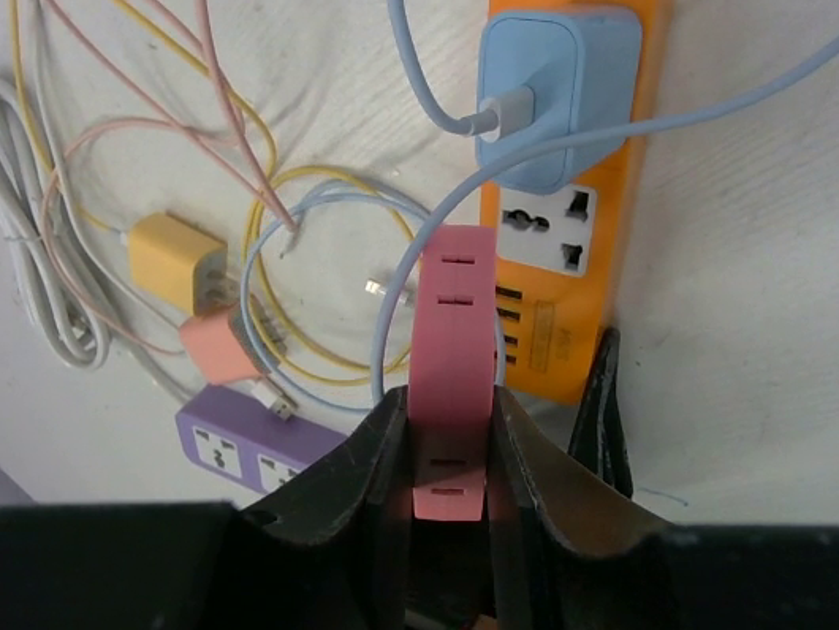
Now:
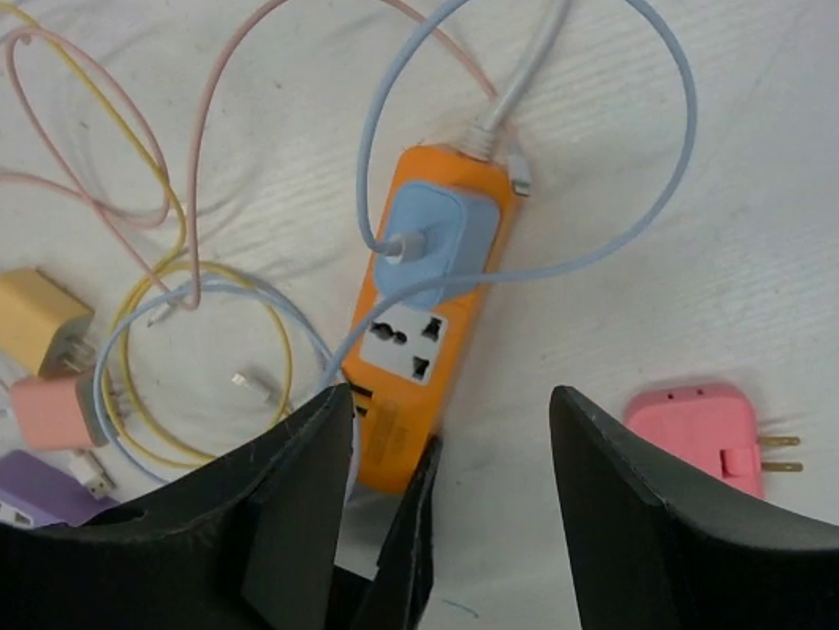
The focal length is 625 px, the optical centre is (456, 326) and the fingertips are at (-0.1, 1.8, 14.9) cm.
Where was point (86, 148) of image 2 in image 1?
[162, 72]
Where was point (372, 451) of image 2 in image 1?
[535, 359]
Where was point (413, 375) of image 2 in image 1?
[566, 267]
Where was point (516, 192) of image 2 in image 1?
out of view
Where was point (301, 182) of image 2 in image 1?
[377, 41]
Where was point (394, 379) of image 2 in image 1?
[544, 274]
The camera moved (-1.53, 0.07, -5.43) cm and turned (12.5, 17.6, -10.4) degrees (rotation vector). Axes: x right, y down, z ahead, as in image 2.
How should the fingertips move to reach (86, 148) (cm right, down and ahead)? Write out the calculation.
In image 1: (162, 72)
Lens distortion: small
Corrected for the turn = (162, 72) rotated by (-12.5, -17.6, 10.4) degrees = (-33, 114)
Disparity in x = -33 − 86 = -119 px
Pixels from centre = -33 − 456 = -489 px
Depth = (focal length × move right − pixels from centre × move ahead) ÷ disparity = (625 × (-1.53) − (-489) × (-5.43)) ÷ (-119) = (-956.25 − 2655.27) ÷ (-119) = -3611.52 ÷ (-119) = 30.3 cm
Right of the camera ≈ -18.1 cm
Down from the camera ≈ -8.8 cm
From the fingertips = (right, down, depth) − fingertips = (-18.1, -8.8, 30.3) − (-0.1, 1.8, 14.9) = (-18.0, -10.6, 15.4) cm
Between the fingers? no
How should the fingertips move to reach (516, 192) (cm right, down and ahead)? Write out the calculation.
In image 1: out of view, so can't triangulate
Depth ≈ 26.1 cm
Right of the camera = (x − centre x) × depth ÷ focal length = (516 − 456) × 26.1 ÷ 625 = 2.5 cm
Down from the camera = (y − centre y) × depth ÷ focal length = (192 − 326) × 26.1 ÷ 625 = -5.6 cm
From the fingertips = (right, down, depth) − fingertips = (2.5, -5.6, 26.1) − (-0.1, 1.8, 14.9) = (2.6, -7.4, 11.2) cm
Between the fingers? no
